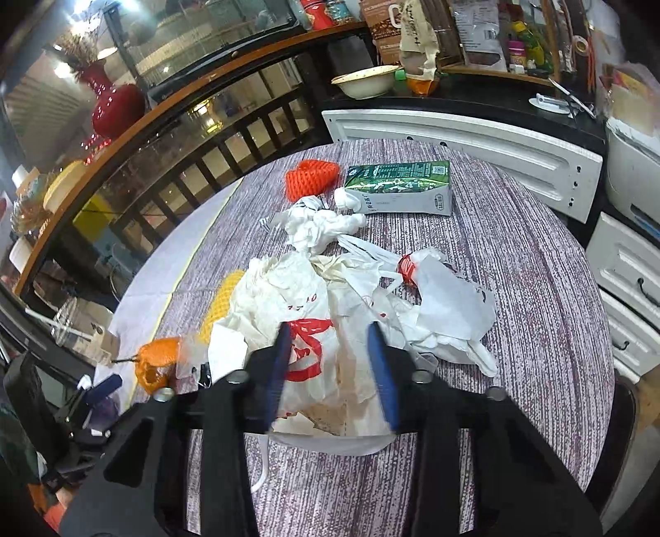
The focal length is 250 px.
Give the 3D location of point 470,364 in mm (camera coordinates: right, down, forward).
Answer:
(93, 64, 143)

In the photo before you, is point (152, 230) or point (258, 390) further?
point (152, 230)

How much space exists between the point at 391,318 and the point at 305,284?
1.98 inches

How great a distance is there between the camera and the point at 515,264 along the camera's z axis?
0.187 m

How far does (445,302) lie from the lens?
14.0cm

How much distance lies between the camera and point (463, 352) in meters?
0.136

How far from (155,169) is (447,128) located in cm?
126.6

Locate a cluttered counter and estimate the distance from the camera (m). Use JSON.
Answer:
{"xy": [474, 87], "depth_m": 0.414}

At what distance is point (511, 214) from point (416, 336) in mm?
194

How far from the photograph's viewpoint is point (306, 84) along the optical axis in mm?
1117

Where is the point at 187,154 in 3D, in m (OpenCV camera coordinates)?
(-0.723, -0.568, 1.040)

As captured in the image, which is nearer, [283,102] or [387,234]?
[387,234]

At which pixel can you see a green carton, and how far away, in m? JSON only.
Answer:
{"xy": [397, 186], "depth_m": 0.243}

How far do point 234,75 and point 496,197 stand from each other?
0.760 m

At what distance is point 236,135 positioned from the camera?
1.135m

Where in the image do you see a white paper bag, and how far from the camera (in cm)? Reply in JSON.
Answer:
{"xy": [305, 305], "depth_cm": 12.7}

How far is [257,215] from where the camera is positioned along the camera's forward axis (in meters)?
0.399

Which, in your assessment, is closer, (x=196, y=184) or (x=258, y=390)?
(x=258, y=390)

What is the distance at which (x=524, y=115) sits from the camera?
0.950ft

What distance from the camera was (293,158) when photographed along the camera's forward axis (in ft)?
1.670
